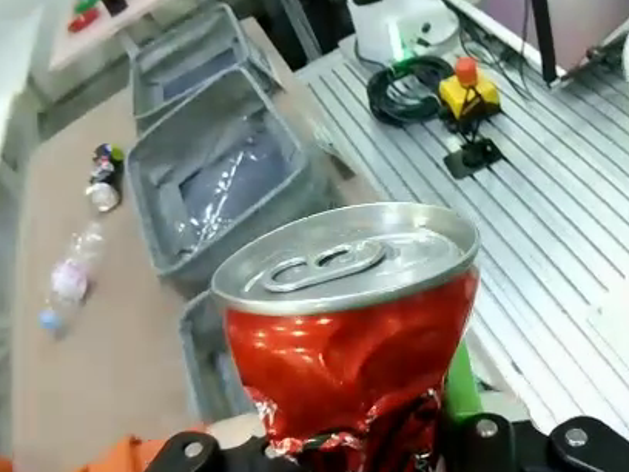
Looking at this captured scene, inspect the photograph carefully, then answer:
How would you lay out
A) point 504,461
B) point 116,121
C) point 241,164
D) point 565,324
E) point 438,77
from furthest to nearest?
point 116,121 → point 438,77 → point 241,164 → point 565,324 → point 504,461

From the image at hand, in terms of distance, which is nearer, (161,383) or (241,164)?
(161,383)

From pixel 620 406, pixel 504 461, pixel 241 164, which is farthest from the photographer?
pixel 241 164

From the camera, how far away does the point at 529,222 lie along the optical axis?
729 mm

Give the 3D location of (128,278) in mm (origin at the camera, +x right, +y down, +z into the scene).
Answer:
(-263, 60, 760)

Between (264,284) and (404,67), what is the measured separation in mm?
969

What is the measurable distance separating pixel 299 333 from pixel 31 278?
0.90 metres

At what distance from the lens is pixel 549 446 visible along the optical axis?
0.10 m

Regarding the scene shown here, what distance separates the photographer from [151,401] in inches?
23.98

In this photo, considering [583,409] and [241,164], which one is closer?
[583,409]

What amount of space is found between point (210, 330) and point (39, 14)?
285.8cm

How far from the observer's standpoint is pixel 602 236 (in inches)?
26.30

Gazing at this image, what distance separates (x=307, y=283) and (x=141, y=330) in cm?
63.1

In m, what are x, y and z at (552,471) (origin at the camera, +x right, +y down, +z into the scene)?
(0.045, 0.046, 0.095)

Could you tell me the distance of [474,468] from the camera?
9.5cm

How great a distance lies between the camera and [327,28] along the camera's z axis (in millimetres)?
2344

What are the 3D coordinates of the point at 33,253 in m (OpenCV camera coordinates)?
(-0.498, 0.032, 0.903)

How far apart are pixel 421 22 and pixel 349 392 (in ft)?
3.43

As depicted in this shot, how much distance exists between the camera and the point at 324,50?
2.31 meters

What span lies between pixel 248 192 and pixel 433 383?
0.67m

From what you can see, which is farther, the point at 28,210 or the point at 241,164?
the point at 28,210

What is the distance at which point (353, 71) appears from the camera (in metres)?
1.12

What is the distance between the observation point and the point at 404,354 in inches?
3.91
